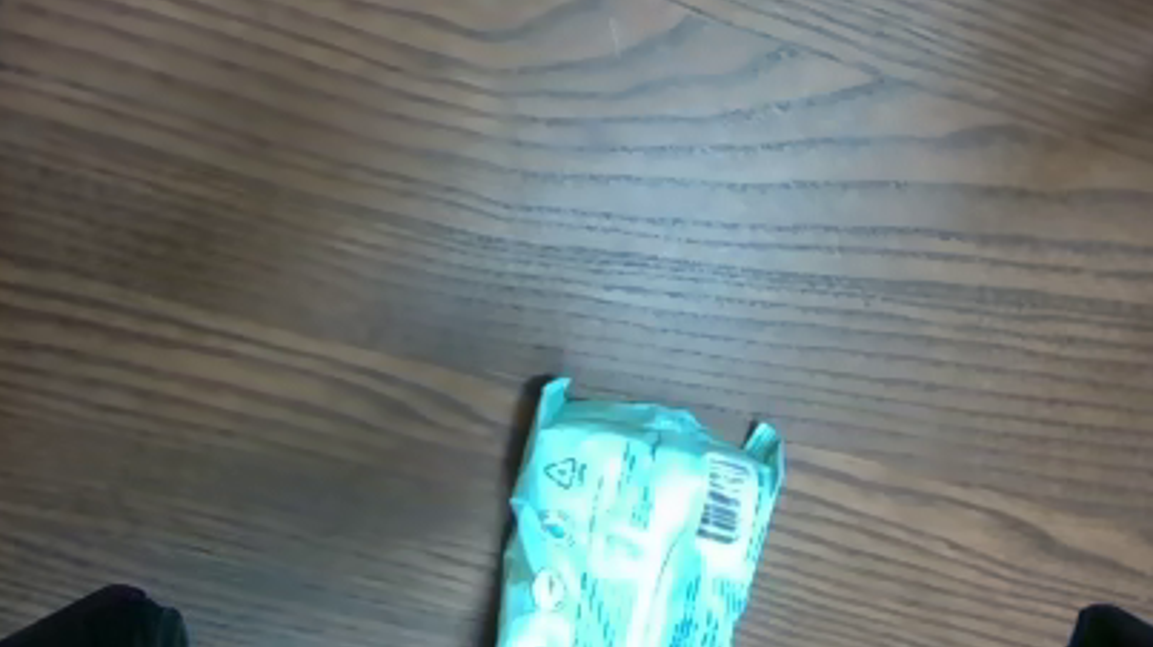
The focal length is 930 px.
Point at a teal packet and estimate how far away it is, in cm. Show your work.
Pixel: (645, 499)
Edge pixels: (505, 590), (731, 641)
Span in pixels = sqrt((731 - 505)**2 + (641 - 590)**2) = 232 px
Physical span ~ 6.7 cm
Depth = focal length * physical span / span in pixels = 930 * 6.7 / 232 = 26.9 cm
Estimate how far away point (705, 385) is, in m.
0.29
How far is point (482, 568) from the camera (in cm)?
28.5
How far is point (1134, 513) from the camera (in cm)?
32.2
